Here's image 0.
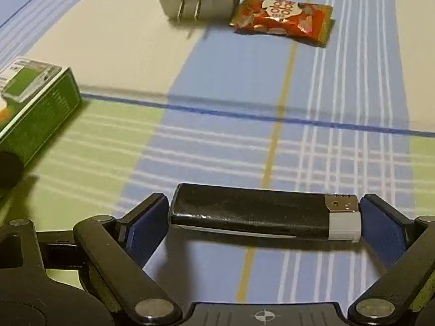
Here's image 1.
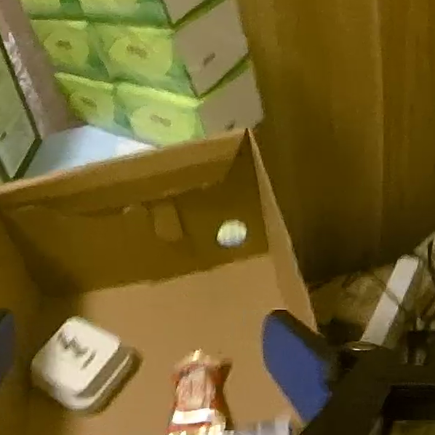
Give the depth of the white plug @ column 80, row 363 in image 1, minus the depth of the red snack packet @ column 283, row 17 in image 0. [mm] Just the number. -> 122
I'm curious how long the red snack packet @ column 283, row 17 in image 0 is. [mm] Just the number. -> 69
